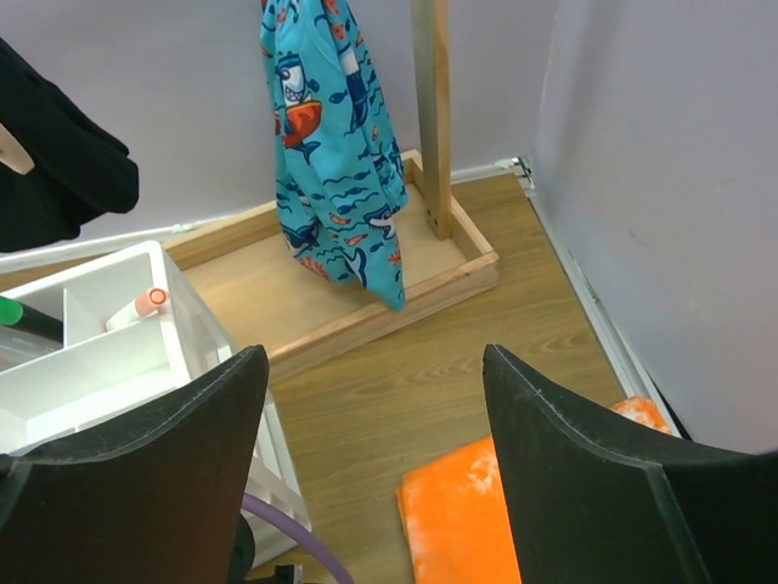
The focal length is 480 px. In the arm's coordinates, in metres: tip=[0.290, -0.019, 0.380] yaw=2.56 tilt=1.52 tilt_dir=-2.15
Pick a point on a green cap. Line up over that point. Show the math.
Green cap: pixel (12, 310)
Going straight down, the gripper lands at: (427, 546)
Error right in the image ≈ -0.237 m
Error up in the image ≈ 0.094 m
Image right, in the arm's axes = (cos(yaw), sin(yaw)) = (cos(2.56), sin(2.56)) = (-0.836, 0.549)
Image up, in the arm's axes = (-sin(yaw), cos(yaw)) = (-0.549, -0.836)
Move = error right × image right + error up × image up = -0.237 × (-0.836, 0.549) + 0.094 × (-0.549, -0.836) = (0.147, -0.209) m
Target = tip + move = (0.290, -0.019) + (0.147, -0.209) = (0.437, -0.228) m
Distance to move = √(0.147² + (-0.209)²) = 0.256 m
Lined up to begin with (within 0.02 m)? 0.256 ≥ 0.02, so no
